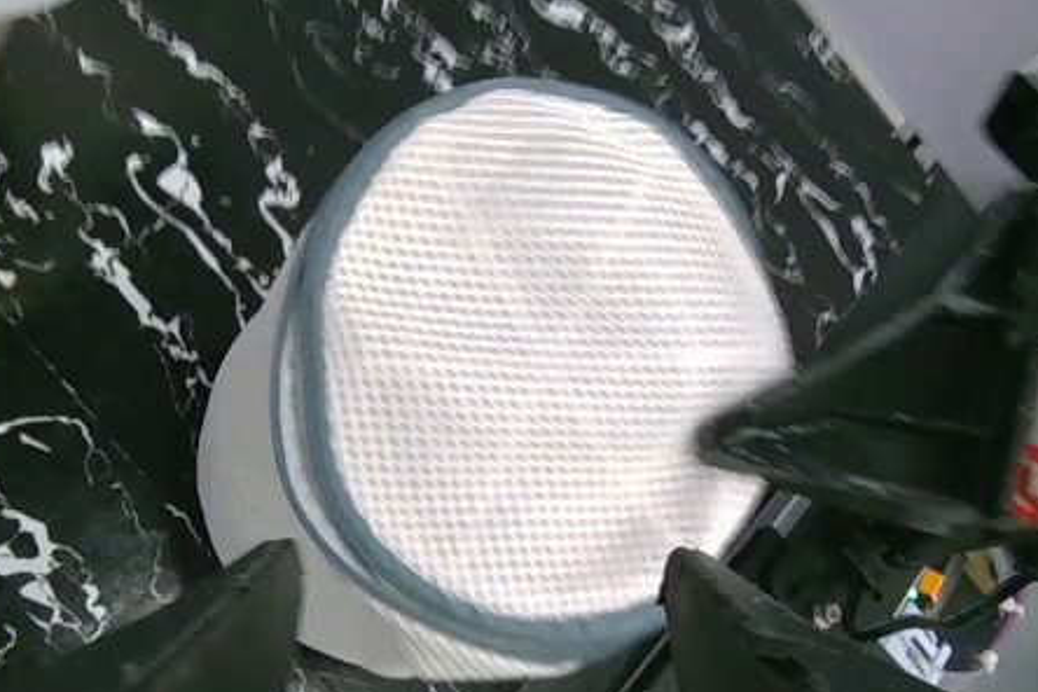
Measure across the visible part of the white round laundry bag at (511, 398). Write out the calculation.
Actual span ≈ 15.1 cm
Endpoints: (291, 261), (734, 536)
Span in the image = √((734 - 291)² + (536 - 261)²) = 521 px
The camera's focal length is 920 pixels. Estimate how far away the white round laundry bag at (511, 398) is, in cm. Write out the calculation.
Distance = focal length × actual span / span in the image = 920 × 15.1 / 521 = 26.7 cm
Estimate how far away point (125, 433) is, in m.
0.344
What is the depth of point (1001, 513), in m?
0.239
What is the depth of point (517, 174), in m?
0.256
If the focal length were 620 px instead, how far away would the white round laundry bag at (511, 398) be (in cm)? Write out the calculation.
Distance = focal length × actual span / span in the image = 620 × 15.1 / 521 = 18.0 cm
